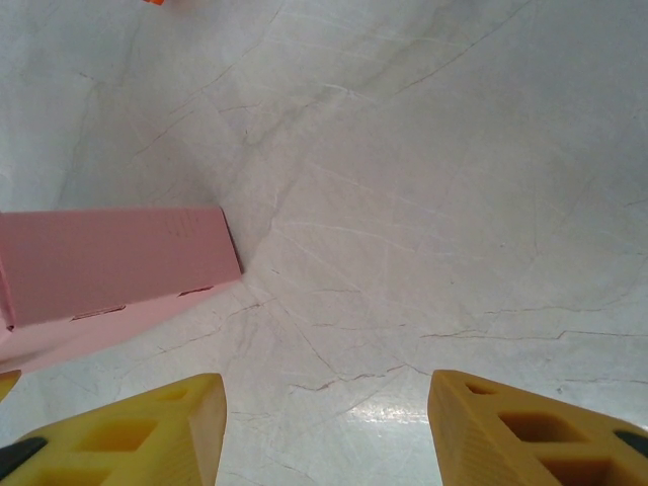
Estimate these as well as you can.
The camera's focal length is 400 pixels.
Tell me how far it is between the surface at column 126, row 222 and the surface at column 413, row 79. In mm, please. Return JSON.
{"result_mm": 127}

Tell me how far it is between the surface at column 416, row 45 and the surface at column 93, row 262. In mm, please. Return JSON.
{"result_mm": 144}

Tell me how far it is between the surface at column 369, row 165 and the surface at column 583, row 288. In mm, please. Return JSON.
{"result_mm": 88}

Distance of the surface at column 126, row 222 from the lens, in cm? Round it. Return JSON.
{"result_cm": 16}

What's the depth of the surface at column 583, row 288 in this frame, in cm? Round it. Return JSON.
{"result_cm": 13}

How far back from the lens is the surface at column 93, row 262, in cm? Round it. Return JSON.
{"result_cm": 15}

